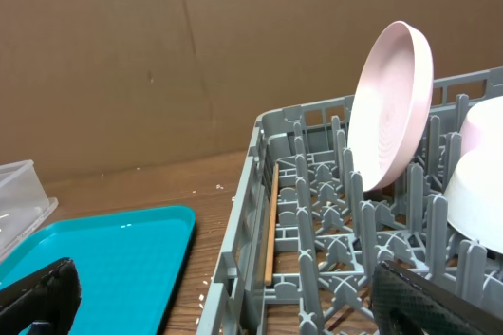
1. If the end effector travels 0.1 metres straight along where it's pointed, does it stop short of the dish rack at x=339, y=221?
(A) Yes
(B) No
A
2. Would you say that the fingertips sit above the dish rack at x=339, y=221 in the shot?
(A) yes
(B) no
B
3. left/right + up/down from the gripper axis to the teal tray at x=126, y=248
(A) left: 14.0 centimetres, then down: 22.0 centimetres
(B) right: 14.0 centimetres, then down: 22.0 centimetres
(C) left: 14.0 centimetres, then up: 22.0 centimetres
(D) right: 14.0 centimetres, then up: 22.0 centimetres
A
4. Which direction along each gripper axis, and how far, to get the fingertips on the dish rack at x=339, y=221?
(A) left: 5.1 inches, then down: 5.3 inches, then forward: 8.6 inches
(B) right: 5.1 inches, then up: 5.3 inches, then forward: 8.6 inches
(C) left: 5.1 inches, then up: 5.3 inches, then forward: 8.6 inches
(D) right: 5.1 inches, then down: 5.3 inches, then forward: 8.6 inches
D
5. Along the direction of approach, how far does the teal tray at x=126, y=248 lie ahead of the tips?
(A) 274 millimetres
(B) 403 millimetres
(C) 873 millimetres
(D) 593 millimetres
A
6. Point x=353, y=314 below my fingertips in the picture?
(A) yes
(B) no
A
